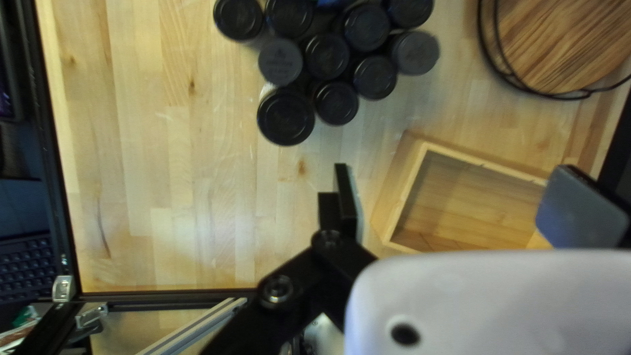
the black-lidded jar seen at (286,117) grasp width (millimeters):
55
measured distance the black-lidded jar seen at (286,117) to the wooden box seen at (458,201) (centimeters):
32
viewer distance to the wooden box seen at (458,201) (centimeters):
51
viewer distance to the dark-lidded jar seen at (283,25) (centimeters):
31
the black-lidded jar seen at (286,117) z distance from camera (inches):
13
